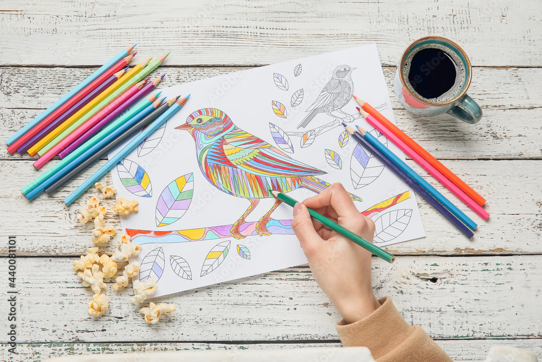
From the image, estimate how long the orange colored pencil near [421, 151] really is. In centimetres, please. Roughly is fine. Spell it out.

Eighteen centimetres.

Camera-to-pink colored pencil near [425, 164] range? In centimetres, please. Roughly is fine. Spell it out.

Forty-five centimetres.

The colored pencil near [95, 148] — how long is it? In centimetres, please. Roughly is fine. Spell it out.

Seventeen centimetres.

